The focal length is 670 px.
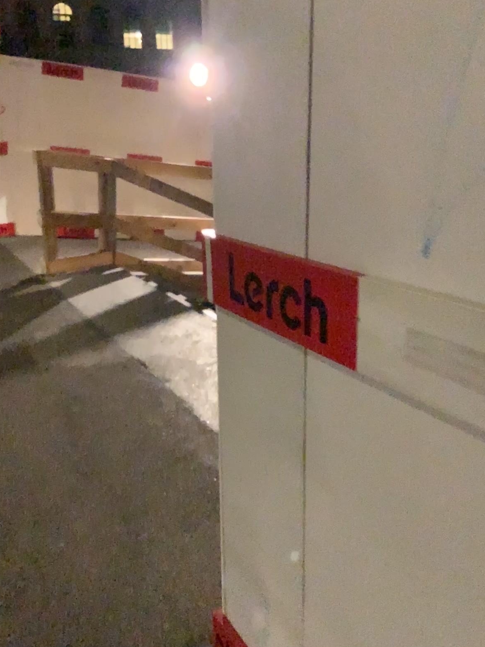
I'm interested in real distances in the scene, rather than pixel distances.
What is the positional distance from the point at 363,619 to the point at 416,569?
0.20 m

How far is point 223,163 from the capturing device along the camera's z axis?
1313mm

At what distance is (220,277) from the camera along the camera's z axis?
1366 mm

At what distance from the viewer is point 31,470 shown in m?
2.69

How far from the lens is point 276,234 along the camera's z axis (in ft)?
3.87

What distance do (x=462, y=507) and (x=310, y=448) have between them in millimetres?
364

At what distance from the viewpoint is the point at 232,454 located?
1482mm

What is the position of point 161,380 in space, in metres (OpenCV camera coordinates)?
(-0.43, 0.30, 3.57)

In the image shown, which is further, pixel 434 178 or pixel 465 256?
pixel 434 178

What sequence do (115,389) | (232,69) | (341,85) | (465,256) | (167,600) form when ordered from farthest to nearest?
(115,389) → (167,600) → (232,69) → (341,85) → (465,256)

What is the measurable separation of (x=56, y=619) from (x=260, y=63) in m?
1.59

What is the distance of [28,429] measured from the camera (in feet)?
9.98

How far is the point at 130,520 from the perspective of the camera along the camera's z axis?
2.35 m

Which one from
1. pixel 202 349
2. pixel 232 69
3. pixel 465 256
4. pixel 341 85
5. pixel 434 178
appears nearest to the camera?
pixel 465 256

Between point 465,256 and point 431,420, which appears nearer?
point 465,256

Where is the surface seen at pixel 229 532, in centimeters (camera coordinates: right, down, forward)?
(-3, 50, 160)

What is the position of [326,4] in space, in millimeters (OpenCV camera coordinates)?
(120, -459, 950)

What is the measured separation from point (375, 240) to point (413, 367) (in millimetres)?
244

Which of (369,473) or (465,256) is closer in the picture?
(465,256)

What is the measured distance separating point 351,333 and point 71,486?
6.08 ft

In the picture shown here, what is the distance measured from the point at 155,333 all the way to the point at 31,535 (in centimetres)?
212

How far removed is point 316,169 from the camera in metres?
1.04

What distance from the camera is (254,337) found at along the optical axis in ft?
4.26
